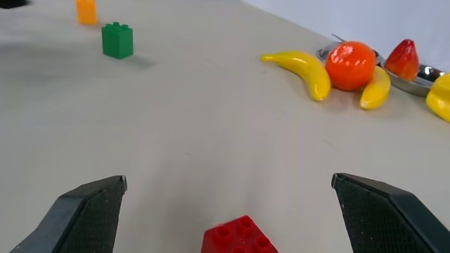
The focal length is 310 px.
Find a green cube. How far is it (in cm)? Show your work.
Location: (116, 34)
Endpoints: (116, 22), (118, 58)
Span in pixels = sqrt((118 - 116)^2 + (58 - 22)^2) = 36 px
Actual span ≈ 5.0 cm
Distance = focal length * actual span / span in pixels = 310 * 5.0 / 36 = 43.1 cm
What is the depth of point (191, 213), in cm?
24.0
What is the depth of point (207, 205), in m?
0.250
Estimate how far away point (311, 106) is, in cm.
42.8
